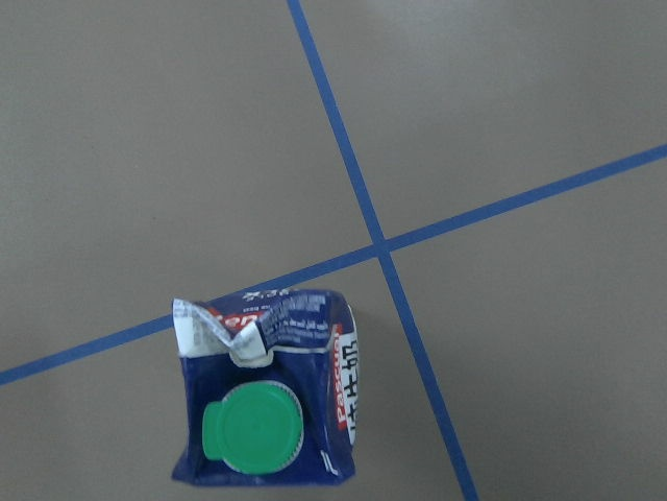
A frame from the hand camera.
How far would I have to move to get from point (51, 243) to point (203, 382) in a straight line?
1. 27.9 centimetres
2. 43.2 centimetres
1. 27.9 centimetres

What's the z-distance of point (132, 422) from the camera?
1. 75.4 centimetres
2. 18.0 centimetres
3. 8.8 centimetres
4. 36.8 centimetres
4. 36.8 centimetres

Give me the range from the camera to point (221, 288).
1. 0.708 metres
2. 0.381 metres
2. 0.381 metres

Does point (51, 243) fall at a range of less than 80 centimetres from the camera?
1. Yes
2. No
1. Yes

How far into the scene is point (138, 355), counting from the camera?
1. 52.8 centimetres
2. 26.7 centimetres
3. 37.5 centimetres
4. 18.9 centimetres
3. 37.5 centimetres

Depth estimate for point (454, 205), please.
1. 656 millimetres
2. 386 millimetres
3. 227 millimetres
2. 386 millimetres

